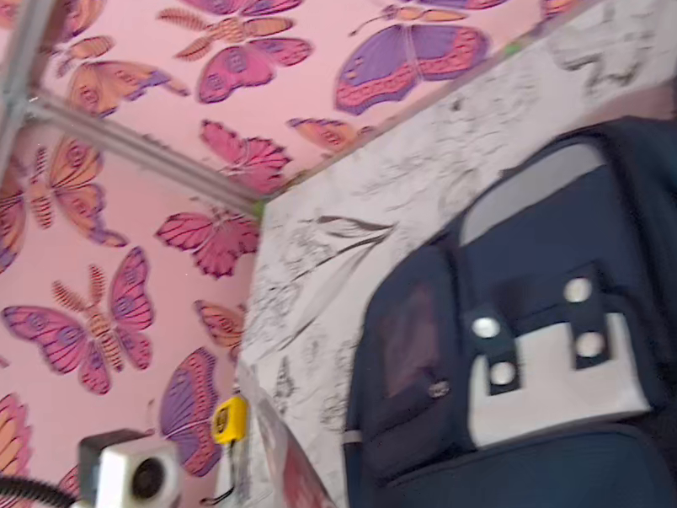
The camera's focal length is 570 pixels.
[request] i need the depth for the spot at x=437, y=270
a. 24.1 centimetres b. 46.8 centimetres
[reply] b.
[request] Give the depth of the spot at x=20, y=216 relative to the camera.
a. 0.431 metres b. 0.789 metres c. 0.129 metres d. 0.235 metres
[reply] b.
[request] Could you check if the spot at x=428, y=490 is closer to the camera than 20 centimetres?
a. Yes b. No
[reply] b.
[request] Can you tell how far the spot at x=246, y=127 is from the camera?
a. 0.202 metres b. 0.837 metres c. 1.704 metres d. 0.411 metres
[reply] b.
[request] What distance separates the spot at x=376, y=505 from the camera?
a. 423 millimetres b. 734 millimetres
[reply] a.
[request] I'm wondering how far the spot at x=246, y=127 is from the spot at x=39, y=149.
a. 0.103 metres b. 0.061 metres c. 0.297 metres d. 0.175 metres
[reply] c.
